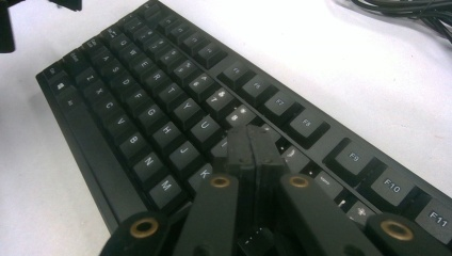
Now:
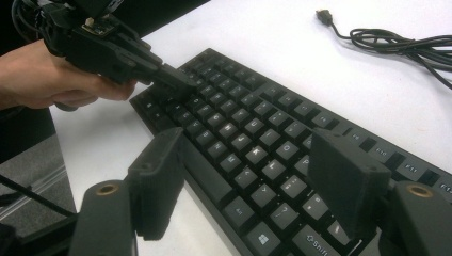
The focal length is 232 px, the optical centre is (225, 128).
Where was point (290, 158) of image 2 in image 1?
hidden
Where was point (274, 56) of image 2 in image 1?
[244, 13]
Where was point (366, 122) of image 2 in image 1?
[364, 121]
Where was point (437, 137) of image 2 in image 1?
out of view
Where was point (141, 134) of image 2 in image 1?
[53, 128]
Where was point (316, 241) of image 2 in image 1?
out of view
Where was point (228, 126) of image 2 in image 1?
[168, 127]
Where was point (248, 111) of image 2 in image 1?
[199, 103]
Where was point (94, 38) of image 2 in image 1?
out of view
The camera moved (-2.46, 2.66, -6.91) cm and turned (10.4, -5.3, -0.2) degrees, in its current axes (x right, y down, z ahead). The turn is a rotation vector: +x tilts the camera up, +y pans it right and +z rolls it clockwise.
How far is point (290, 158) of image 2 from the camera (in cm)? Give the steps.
Match in image 1: hidden, so can't triangulate
Estimated depth ≈ 17.1 cm
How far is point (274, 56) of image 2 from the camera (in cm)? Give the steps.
Match in image 1: (244, 13)
Lens distortion: small
Corrected for the turn = (244, 13) rotated by (-10.4, 5.3, 0.2) degrees = (264, 61)
Disparity in x = 264 - 274 = -10 px
Pixels from centre = 264 - 225 = 39 px
Depth = (focal length * move right - pixels from centre * move ahead) / disparity = (232 * (-2.46) - 39 * (-6.91)) / (-10) = (-570.72 - (-269.49)) / (-10) = -301.23 / (-10) = 30.1 cm
